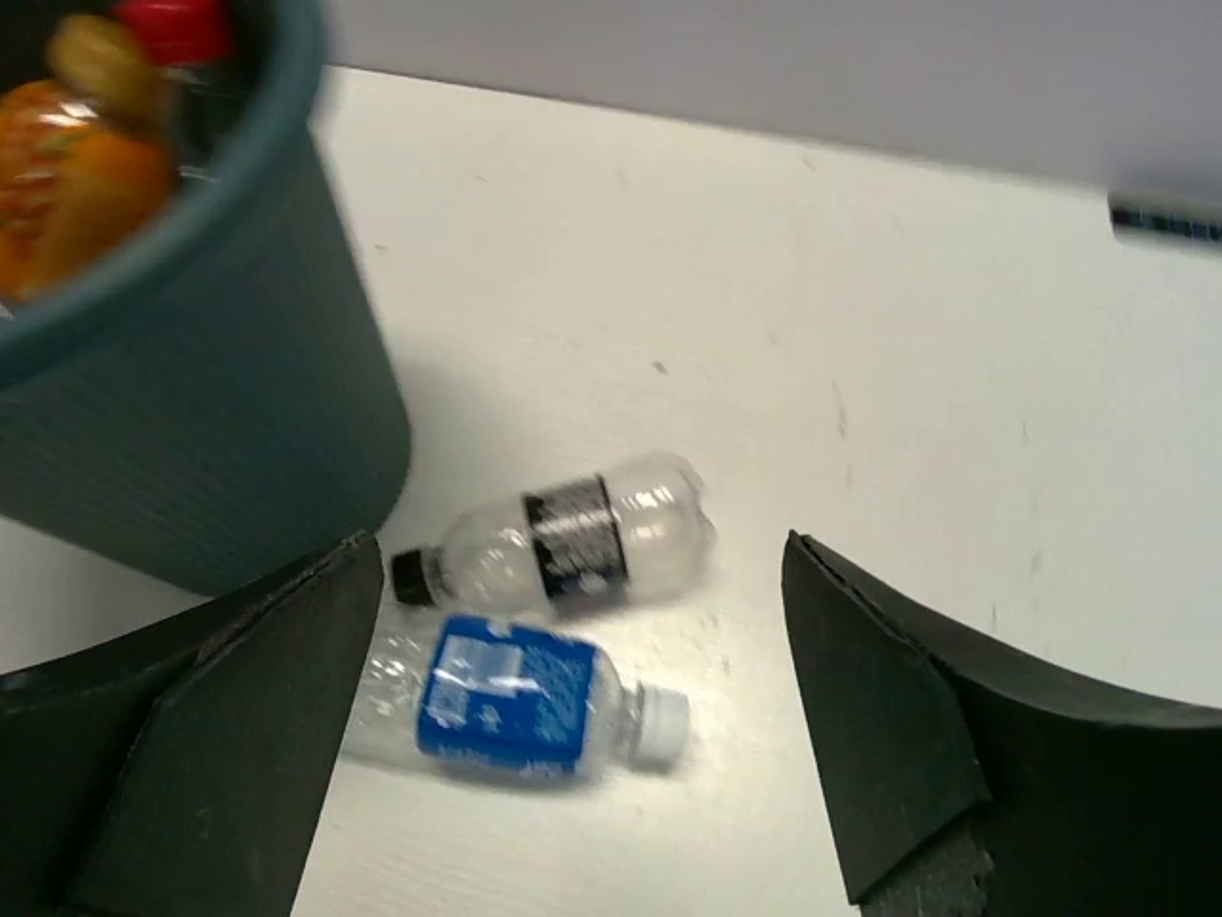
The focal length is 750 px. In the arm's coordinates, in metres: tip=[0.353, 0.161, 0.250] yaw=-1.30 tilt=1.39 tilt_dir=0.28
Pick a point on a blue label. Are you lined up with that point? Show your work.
Blue label: pixel (506, 688)
Where the gripper would land, going straight down: (624, 730)
Offset right in the picture ≈ -0.047 m
Offset up in the picture ≈ 0.012 m
Picture right, in the arm's axes = (cos(yaw), sin(yaw)) = (cos(-1.30), sin(-1.30)) = (0.267, -0.964)
Picture up, in the arm's axes = (-sin(yaw), cos(yaw)) = (0.964, 0.267)
Move = offset right × picture right + offset up × picture up = -0.047 × (0.267, -0.964) + 0.012 × (0.964, 0.267) = (-0.001, 0.049) m
Target = tip + move = (0.353, 0.161) + (-0.001, 0.049) = (0.352, 0.210) m
Length of the move = √((-0.001)² + 0.049²) = 0.049 m
Lined up (within 0.02 m)? 0.049 ≥ 0.02, so no
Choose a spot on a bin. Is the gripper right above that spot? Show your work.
Bin: pixel (205, 421)
Where the gripper would land, going straight down: (624, 730)
Offset right in the picture ≈ -0.132 m
Offset up in the picture ≈ 0.074 m
Picture right, in the arm's axes = (cos(yaw), sin(yaw)) = (cos(-1.30), sin(-1.30)) = (0.267, -0.964)
Picture up, in the arm's axes = (-sin(yaw), cos(yaw)) = (0.964, 0.267)
Move = offset right × picture right + offset up × picture up = -0.132 × (0.267, -0.964) + 0.074 × (0.964, 0.267) = (0.036, 0.147) m
Target = tip + move = (0.353, 0.161) + (0.036, 0.147) = (0.389, 0.308) m
Length of the move = √(0.036² + 0.147²) = 0.151 m
Lined up (within 0.02 m)? 0.151 ≥ 0.02, so no
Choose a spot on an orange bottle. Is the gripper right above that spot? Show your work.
Orange bottle: pixel (86, 167)
Where the gripper would land, going straight down: (624, 730)
Offset right in the picture ≈ -0.199 m
Offset up in the picture ≈ 0.181 m
Picture right, in the arm's axes = (cos(yaw), sin(yaw)) = (cos(-1.30), sin(-1.30)) = (0.267, -0.964)
Picture up, in the arm's axes = (-sin(yaw), cos(yaw)) = (0.964, 0.267)
Move = offset right × picture right + offset up × picture up = -0.199 × (0.267, -0.964) + 0.181 × (0.964, 0.267) = (0.121, 0.240) m
Target = tip + move = (0.353, 0.161) + (0.121, 0.240) = (0.474, 0.401) m
Length of the move = √(0.121² + 0.240²) = 0.269 m
Lined up (within 0.02 m)? 0.269 ≥ 0.02, so no
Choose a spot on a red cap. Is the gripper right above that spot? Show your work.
Red cap: pixel (184, 33)
Where the gripper would land, going straight down: (624, 730)
Offset right in the picture ≈ -0.146 m
Offset up in the picture ≈ 0.202 m
Picture right, in the arm's axes = (cos(yaw), sin(yaw)) = (cos(-1.30), sin(-1.30)) = (0.267, -0.964)
Picture up, in the arm's axes = (-sin(yaw), cos(yaw)) = (0.964, 0.267)
Move = offset right × picture right + offset up × picture up = -0.146 × (0.267, -0.964) + 0.202 × (0.964, 0.267) = (0.156, 0.195) m
Target = tip + move = (0.353, 0.161) + (0.156, 0.195) = (0.509, 0.356) m
Length of the move = √(0.156² + 0.195²) = 0.250 m
Lined up (within 0.02 m)? 0.250 ≥ 0.02, so no
